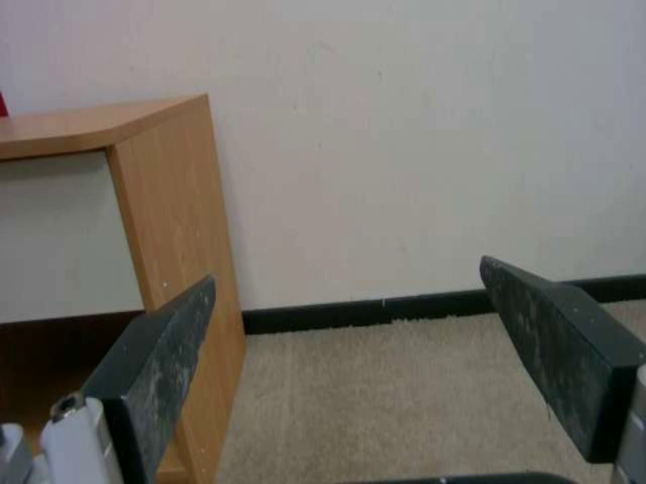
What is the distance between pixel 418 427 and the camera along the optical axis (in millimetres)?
594

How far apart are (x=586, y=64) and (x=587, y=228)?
27.4cm

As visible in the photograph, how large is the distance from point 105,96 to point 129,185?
404 mm

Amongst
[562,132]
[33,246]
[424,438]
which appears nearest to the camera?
[33,246]

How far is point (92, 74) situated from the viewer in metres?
0.63

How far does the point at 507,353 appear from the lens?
708mm

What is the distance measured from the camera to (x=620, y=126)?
2.199 feet

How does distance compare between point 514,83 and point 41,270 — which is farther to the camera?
point 514,83

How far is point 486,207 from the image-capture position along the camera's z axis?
724mm

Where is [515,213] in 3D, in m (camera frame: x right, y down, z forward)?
(0.422, -0.048, 0.729)

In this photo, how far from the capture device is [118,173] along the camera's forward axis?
343 millimetres

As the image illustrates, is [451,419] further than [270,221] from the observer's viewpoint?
No

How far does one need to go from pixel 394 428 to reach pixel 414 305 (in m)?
0.26

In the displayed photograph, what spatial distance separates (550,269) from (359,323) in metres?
0.46

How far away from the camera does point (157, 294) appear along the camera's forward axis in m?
0.40

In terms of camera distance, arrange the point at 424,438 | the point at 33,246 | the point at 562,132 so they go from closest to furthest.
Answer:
the point at 33,246, the point at 424,438, the point at 562,132

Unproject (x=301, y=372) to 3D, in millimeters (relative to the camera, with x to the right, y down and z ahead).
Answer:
(-51, 214, 717)

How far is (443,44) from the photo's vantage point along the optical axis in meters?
0.62

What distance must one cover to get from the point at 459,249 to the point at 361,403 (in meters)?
0.35

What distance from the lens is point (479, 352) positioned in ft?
2.36

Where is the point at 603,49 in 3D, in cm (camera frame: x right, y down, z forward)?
(53.2, -27.7, 62.6)

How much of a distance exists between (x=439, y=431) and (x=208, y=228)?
0.49 m
